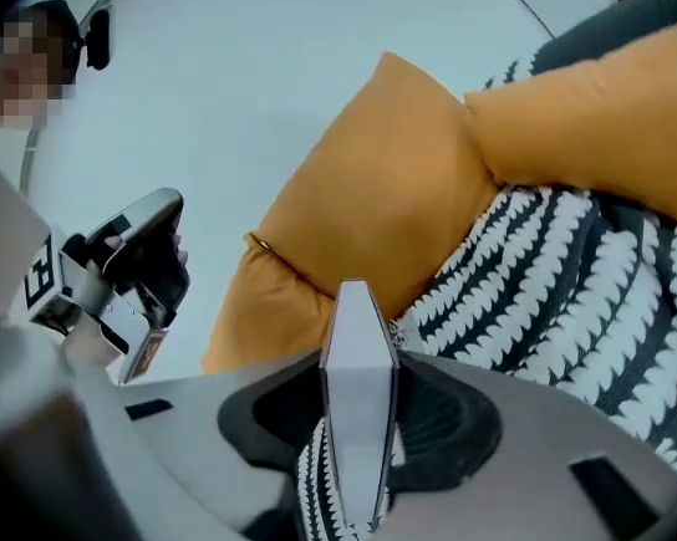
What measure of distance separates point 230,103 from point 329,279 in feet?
1.985

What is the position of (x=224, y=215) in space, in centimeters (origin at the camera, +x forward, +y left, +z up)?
(52.0, 34.8, 15.9)

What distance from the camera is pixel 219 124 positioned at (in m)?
0.429

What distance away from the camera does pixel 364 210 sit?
0.297m

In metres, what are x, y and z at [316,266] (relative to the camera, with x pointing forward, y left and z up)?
(0.343, 0.040, 0.007)

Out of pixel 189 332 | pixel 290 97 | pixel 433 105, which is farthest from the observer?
pixel 189 332

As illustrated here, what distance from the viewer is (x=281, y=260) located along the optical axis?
1.194ft

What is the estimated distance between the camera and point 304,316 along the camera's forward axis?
33.8 cm

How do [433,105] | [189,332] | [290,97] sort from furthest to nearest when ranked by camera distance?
[189,332] → [290,97] → [433,105]

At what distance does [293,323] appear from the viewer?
13.31 inches

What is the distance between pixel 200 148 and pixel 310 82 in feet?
1.269

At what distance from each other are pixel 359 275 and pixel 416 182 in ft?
0.611

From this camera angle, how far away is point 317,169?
1.021ft

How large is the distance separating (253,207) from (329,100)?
0.390 metres

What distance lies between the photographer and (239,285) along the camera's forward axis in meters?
0.350

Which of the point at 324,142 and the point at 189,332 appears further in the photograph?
the point at 189,332

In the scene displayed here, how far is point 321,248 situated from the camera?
0.330m

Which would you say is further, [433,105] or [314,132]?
[314,132]

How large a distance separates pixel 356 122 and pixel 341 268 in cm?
27.1

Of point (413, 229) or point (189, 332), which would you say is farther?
point (189, 332)

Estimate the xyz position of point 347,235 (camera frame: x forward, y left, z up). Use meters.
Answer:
(0.312, -0.015, 0.058)

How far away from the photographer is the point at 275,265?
0.359m

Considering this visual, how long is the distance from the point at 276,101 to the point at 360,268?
54.5 cm
